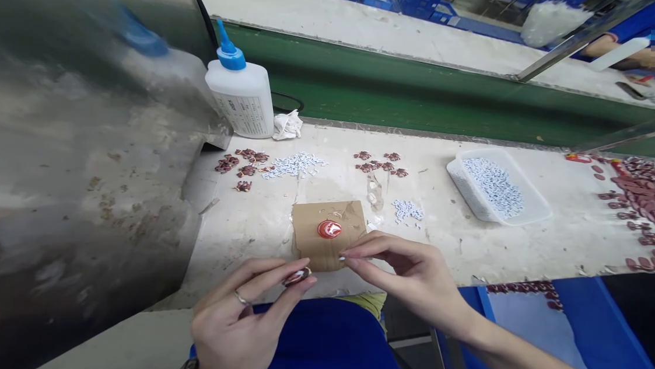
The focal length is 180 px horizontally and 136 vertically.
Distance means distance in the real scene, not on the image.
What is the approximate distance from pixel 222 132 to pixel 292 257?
292mm

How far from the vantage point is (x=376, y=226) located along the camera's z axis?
1.102 feet

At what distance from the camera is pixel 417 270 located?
16.8 cm

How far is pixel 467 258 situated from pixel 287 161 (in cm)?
42.2

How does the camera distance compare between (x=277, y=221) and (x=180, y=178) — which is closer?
(x=180, y=178)

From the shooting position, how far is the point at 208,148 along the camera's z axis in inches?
12.96

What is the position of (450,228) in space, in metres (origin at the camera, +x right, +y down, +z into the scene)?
(0.249, 0.117, 0.367)

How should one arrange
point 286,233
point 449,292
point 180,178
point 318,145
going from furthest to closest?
point 318,145
point 286,233
point 180,178
point 449,292

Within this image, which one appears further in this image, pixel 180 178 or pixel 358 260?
pixel 180 178

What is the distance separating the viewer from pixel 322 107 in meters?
0.430

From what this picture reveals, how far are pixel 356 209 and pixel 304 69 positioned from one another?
18.97 inches

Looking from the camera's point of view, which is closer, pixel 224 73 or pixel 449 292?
pixel 449 292

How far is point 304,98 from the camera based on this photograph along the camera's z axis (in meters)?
0.431

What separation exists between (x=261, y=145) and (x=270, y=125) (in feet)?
0.183

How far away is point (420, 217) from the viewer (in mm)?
359

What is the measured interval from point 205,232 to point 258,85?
0.283 metres

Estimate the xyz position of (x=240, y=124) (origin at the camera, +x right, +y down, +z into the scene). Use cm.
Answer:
(-14.3, -13.2, 29.7)

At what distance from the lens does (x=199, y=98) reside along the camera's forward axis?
8.69 inches

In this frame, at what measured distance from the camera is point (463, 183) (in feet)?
1.282

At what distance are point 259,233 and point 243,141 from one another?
225 mm

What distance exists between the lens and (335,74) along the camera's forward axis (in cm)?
48.3

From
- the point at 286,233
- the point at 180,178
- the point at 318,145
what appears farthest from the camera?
the point at 318,145

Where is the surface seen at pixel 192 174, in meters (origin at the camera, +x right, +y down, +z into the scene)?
(-0.227, -0.023, 0.303)
